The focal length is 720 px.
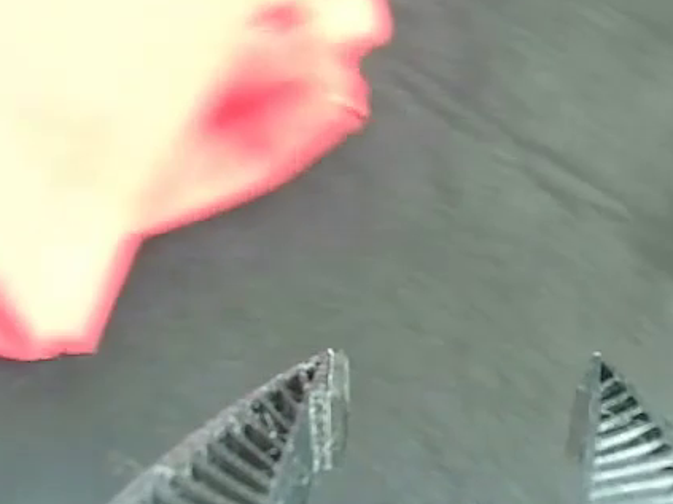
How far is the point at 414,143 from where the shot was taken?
222mm

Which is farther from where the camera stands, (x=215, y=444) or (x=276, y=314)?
(x=276, y=314)

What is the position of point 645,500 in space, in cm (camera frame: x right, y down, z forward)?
(4.0, 3.2, 9.0)

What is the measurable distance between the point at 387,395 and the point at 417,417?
0.01 metres

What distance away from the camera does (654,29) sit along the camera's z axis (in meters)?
0.23

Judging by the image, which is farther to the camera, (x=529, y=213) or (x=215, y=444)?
(x=529, y=213)

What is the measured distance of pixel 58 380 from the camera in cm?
21.4

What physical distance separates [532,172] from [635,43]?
5.4 centimetres

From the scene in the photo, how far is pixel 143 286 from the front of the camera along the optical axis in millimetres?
216

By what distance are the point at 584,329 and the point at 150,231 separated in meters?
0.14

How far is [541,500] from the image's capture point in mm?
218

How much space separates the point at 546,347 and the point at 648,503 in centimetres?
13.4

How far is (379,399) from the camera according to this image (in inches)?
8.57

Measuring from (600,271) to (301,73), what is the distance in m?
0.11

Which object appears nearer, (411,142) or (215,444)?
(215,444)

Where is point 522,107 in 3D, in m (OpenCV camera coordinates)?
(0.059, -0.046, 0.224)

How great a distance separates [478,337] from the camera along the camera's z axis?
0.22 metres

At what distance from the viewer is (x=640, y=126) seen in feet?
0.74

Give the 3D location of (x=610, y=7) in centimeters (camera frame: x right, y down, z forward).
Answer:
(8.7, -7.8, 22.7)

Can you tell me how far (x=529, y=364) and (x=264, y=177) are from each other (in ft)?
0.33

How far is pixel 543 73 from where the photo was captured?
225 millimetres
